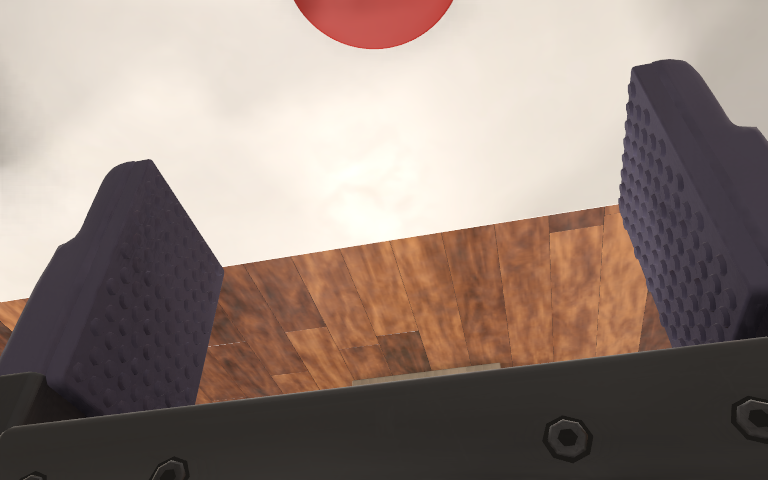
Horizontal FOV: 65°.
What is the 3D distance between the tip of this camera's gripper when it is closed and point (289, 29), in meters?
0.154

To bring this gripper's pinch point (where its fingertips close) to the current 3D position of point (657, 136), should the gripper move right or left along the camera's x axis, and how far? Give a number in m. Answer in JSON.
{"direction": "right", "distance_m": 0.043}

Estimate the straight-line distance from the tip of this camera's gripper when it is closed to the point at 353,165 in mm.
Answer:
184

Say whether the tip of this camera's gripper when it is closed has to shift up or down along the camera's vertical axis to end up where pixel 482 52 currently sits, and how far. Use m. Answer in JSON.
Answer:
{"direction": "up", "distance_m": 0.070}

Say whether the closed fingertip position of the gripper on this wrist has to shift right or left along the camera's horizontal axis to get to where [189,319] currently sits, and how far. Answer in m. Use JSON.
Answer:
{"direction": "left", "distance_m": 0.044}

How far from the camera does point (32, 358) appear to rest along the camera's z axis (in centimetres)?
9.2

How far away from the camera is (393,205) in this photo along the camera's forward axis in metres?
0.334

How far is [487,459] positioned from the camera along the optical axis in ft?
0.199

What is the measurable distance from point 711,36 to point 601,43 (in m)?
0.047

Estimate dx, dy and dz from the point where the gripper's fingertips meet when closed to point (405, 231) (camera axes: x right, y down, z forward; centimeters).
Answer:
(1.0, 0.7, 21.8)

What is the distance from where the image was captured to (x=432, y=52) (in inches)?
10.44

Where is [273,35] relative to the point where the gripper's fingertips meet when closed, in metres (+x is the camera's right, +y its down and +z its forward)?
(-0.050, -0.076, 0.128)

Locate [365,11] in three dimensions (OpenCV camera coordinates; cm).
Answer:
(-0.6, -7.1, 18.8)

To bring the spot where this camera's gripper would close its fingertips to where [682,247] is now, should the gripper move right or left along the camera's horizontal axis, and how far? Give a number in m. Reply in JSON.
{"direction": "right", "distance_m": 0.045}

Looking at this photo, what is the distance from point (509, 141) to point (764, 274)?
233mm

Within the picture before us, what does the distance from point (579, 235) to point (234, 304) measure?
2.982 feet

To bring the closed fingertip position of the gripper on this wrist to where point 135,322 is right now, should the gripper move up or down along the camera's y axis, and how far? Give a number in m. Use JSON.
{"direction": "down", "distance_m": 0.027}

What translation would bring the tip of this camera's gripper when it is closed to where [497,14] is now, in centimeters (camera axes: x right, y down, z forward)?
(4.5, -8.2, 12.2)

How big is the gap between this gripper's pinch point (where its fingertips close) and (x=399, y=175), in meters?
0.188

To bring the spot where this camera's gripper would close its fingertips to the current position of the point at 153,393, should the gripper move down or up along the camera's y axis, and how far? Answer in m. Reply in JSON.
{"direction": "down", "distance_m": 0.041}
